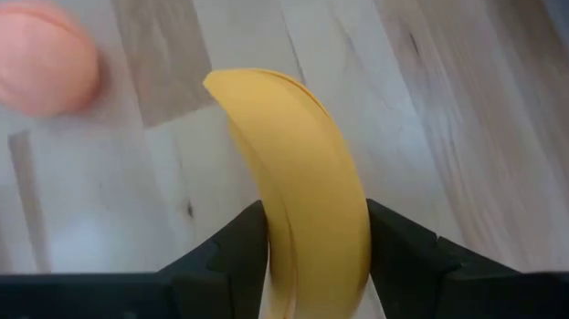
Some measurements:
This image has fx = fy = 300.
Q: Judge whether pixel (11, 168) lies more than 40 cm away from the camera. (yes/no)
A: no
